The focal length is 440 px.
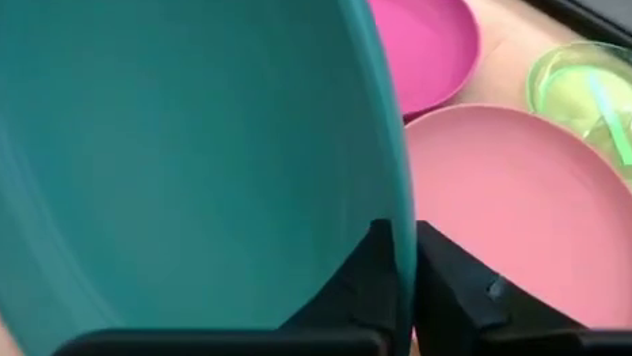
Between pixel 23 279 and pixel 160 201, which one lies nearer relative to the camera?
pixel 160 201

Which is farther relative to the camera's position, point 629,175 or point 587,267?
point 629,175

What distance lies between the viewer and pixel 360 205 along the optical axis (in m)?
0.116

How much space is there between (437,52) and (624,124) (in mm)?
169

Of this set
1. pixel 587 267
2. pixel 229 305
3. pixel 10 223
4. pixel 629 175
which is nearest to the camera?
pixel 229 305

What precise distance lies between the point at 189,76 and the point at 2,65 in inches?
3.32

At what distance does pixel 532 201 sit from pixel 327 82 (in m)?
0.259

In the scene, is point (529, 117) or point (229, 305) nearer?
point (229, 305)

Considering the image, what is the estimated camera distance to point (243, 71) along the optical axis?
12.9 centimetres

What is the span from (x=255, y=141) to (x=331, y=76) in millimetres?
40

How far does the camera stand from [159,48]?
14.4 cm

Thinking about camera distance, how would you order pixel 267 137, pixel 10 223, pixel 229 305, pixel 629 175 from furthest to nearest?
pixel 629 175, pixel 10 223, pixel 229 305, pixel 267 137

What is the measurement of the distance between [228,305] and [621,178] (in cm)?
28.0

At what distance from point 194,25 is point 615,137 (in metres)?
0.350

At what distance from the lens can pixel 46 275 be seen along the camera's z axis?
0.633 feet

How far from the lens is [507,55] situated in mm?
379

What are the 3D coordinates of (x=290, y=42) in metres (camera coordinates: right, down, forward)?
(-0.006, -0.035, 0.113)

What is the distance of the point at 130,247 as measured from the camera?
0.589 feet

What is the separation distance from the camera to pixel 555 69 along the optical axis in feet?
1.210

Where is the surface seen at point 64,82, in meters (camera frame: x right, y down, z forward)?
(-0.092, -0.035, 0.169)

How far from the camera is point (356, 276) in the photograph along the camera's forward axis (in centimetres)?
7.5

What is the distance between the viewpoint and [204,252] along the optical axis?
16.3cm

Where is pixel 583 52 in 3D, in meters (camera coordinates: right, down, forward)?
(0.248, -0.116, 0.378)
